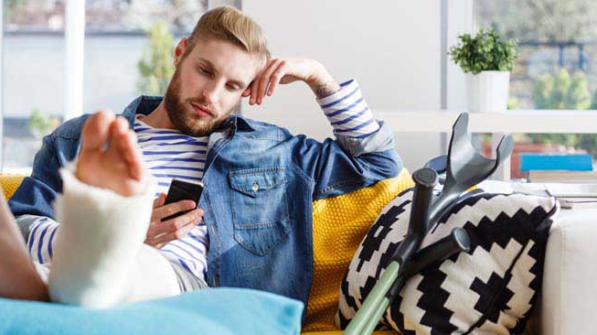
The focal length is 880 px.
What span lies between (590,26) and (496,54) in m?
0.60

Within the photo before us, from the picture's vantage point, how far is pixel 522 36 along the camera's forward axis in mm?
3064

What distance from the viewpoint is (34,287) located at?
108 cm

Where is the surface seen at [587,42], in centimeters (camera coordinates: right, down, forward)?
(100, -43, 307)

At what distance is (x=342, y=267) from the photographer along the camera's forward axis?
189 cm

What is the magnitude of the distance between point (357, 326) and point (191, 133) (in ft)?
2.41

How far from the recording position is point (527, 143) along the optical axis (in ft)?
10.2

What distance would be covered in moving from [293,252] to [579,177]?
3.75ft

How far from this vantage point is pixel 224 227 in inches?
72.5

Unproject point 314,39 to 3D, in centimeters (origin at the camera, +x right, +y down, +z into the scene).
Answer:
(5, -41, 285)

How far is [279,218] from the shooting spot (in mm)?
1898

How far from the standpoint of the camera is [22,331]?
980 millimetres

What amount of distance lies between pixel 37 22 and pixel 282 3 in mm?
1270

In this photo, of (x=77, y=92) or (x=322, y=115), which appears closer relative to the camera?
(x=322, y=115)

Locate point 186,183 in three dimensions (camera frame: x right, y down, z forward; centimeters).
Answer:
(-21, 3, 166)

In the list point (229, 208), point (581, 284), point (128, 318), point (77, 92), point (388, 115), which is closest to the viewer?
point (128, 318)

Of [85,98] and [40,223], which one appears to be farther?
[85,98]

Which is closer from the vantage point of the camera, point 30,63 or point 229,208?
point 229,208

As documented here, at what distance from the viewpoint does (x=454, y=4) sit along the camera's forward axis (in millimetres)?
3005

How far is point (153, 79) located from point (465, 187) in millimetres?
2151

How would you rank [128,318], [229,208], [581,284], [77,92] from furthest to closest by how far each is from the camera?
[77,92] → [229,208] → [581,284] → [128,318]

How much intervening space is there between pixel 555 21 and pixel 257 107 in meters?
1.09

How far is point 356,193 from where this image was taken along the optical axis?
196 centimetres
